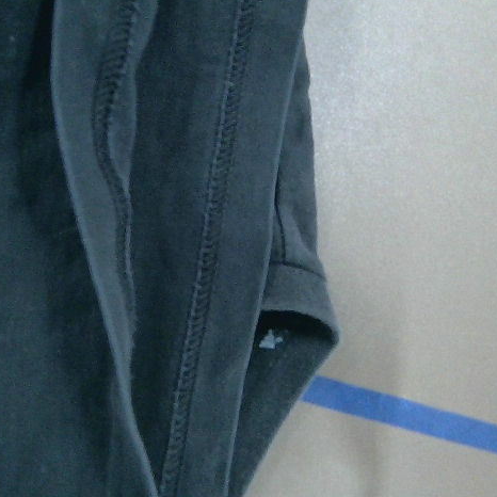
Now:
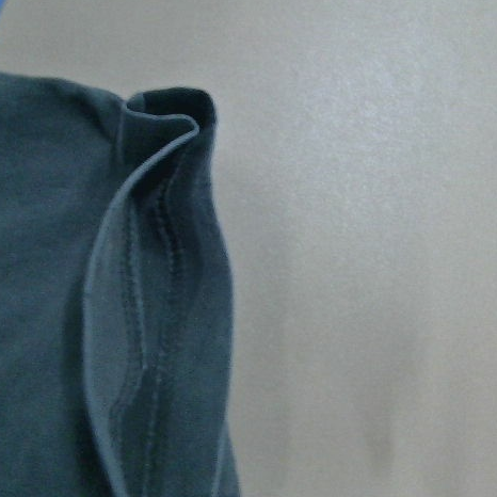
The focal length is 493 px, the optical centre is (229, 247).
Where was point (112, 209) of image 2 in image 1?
out of view
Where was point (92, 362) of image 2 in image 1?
out of view
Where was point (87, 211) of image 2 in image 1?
out of view
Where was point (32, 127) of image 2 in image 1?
out of view
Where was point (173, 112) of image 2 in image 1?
out of view
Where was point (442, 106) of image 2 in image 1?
out of view
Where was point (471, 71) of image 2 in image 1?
out of view
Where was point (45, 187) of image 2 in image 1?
out of view
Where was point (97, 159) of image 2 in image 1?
out of view
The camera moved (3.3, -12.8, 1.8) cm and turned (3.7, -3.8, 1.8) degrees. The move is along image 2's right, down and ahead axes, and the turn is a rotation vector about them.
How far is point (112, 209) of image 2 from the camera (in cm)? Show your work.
Same point in image 1: out of view, so can't triangulate
Estimated depth ~ 15.0 cm
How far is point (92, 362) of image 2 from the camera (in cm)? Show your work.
Same point in image 1: out of view, so can't triangulate
Estimated depth ~ 14.4 cm
